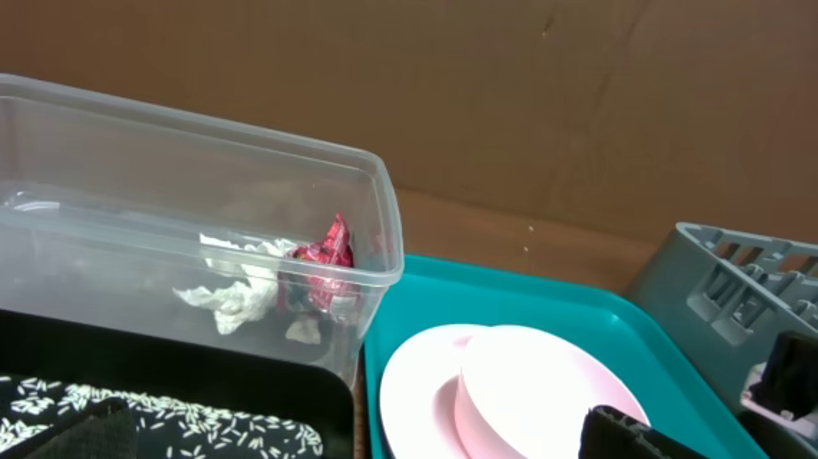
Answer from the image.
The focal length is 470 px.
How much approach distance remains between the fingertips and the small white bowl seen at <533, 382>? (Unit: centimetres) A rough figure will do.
17
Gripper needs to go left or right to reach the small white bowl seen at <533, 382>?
right
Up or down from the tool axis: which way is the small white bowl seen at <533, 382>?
down
